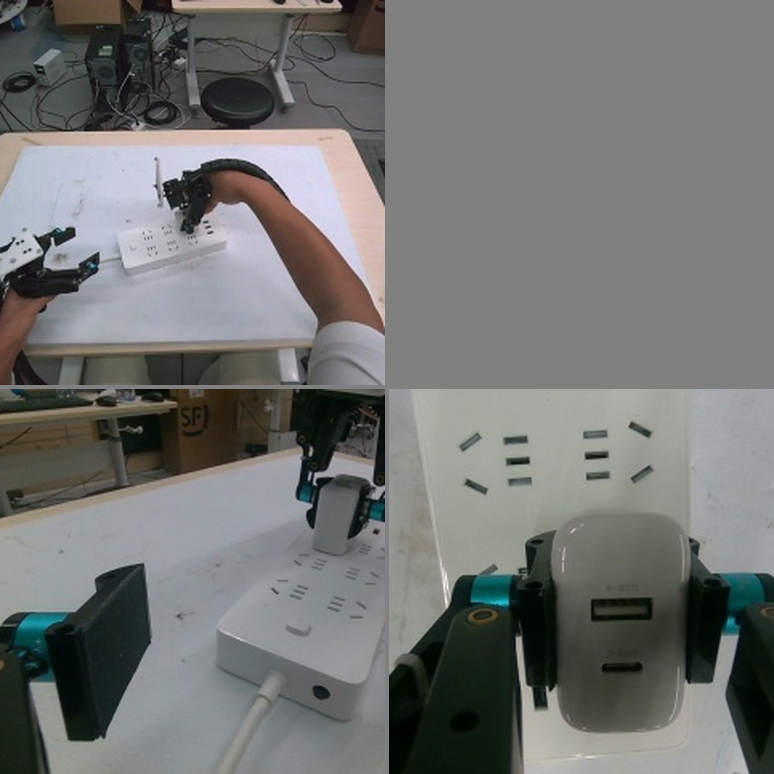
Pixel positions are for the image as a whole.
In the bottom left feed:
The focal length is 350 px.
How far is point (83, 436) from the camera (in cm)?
207.3
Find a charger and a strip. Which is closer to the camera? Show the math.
Charger: pixel (337, 516), depth ≈ 26.0 cm
Strip: pixel (321, 614), depth ≈ 21.2 cm
Comparison: 21.2 < 26.0
Closer to the camera: strip
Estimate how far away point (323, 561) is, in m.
0.265
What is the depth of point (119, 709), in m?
0.187
